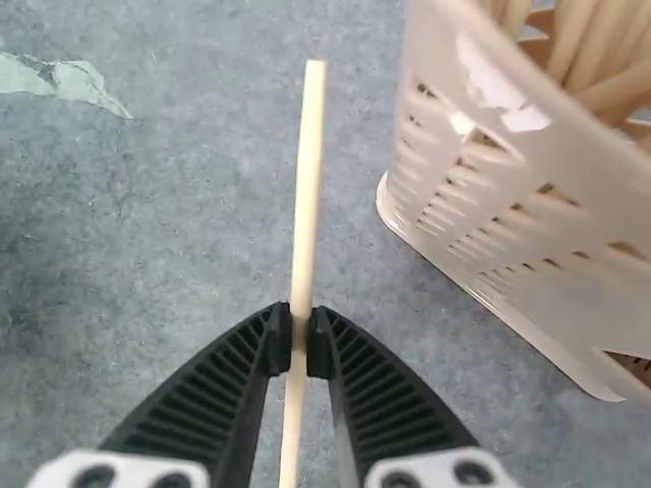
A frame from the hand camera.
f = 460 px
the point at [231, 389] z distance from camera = 0.10 metres
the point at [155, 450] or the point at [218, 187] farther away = the point at [218, 187]
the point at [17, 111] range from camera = 0.24 metres
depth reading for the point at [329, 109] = 0.23 metres
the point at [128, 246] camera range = 0.23 metres
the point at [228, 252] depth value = 0.22 metres
